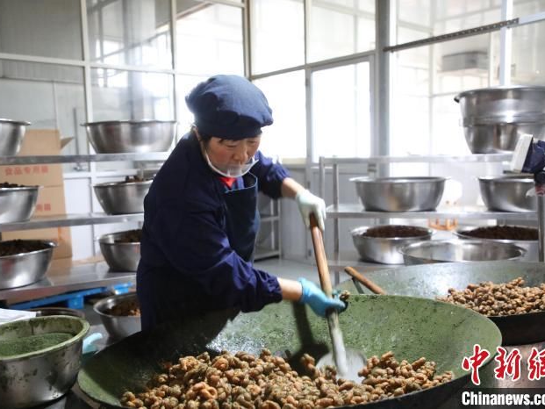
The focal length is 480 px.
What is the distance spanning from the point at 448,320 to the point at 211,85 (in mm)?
919

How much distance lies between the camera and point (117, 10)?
229 inches

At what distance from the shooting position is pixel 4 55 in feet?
16.4

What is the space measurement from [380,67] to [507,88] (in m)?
2.67

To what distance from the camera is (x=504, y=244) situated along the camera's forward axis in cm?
233

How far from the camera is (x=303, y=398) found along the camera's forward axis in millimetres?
1081

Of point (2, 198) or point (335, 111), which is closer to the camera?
point (2, 198)

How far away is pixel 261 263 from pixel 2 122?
164 inches

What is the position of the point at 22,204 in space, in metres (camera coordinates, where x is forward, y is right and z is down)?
(3.01, -1.56, 0.00)

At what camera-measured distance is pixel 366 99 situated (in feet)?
18.4

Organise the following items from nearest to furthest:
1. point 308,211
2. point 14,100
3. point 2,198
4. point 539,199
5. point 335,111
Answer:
point 308,211
point 539,199
point 2,198
point 14,100
point 335,111

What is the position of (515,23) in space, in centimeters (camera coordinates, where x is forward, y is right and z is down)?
(408, 204, -152)

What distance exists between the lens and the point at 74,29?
547 centimetres

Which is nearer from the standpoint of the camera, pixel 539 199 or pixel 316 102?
pixel 539 199

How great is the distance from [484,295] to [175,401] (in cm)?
102

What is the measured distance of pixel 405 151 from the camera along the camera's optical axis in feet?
19.0

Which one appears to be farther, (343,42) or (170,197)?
(343,42)

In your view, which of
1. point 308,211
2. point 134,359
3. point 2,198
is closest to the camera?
point 134,359

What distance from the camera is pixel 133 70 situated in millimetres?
5902

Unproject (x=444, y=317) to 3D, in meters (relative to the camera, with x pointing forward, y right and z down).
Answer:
(1.28, 0.45, 0.30)

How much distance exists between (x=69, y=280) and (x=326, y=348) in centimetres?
245

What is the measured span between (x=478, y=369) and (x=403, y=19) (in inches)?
195

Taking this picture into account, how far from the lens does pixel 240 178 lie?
5.59 feet
